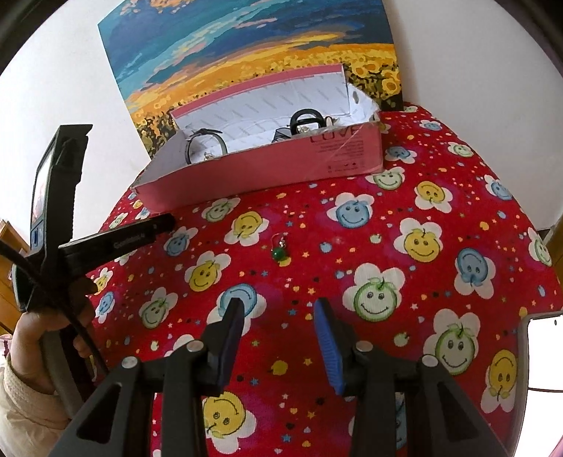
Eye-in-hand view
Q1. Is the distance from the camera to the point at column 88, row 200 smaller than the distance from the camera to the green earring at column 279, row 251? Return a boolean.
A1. false

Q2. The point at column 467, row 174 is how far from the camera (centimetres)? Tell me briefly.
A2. Close to 16.3 centimetres.

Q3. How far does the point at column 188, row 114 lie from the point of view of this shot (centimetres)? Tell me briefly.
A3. Depth: 31.1 centimetres.

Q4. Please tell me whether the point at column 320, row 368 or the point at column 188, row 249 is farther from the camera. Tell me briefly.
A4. The farther one is the point at column 188, row 249.

